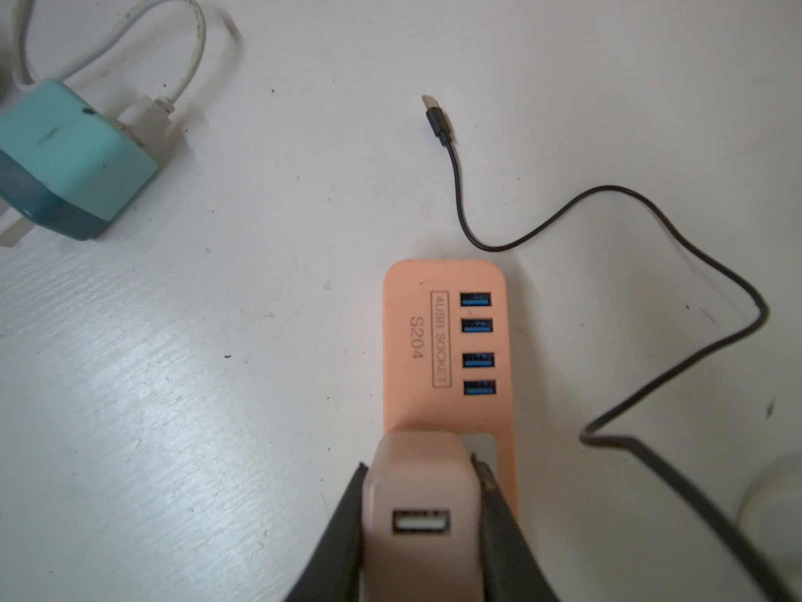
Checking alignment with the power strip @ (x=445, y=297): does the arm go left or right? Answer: Right for the power strip @ (x=445, y=297).
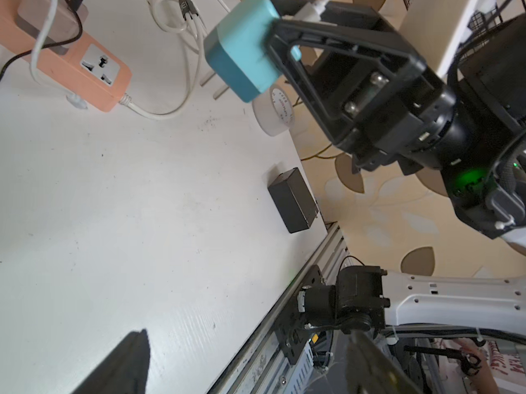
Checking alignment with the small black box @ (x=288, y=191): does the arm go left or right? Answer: Right for the small black box @ (x=288, y=191).
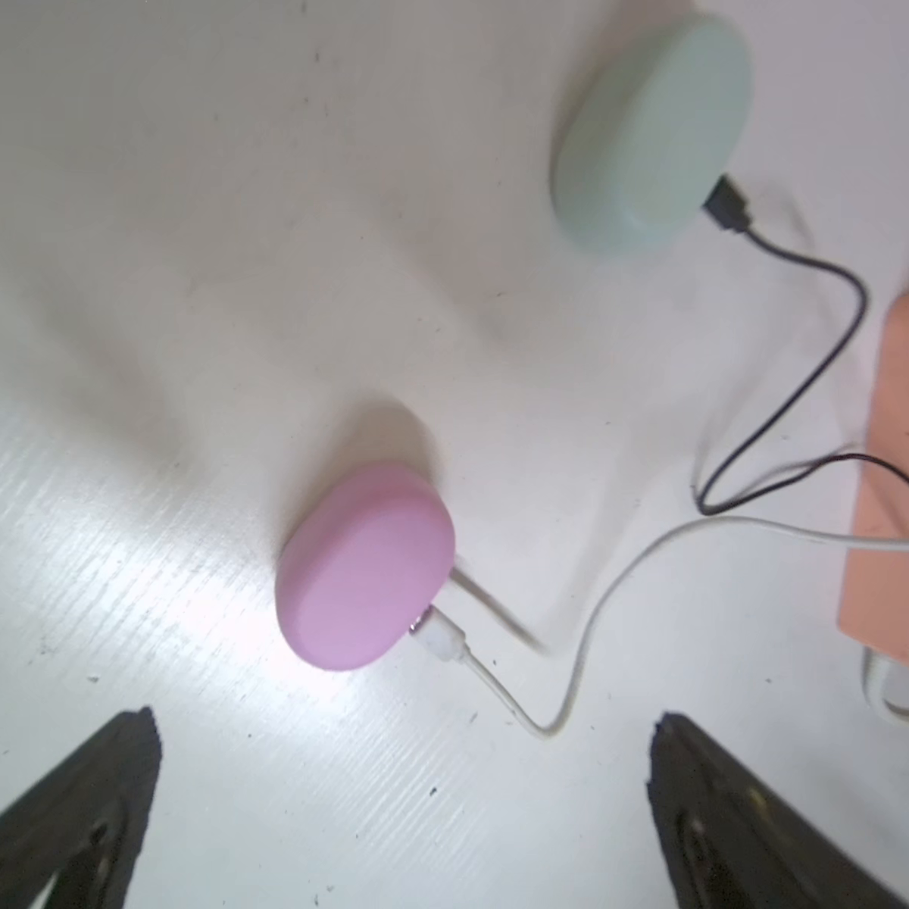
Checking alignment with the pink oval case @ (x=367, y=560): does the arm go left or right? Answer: Left for the pink oval case @ (x=367, y=560).
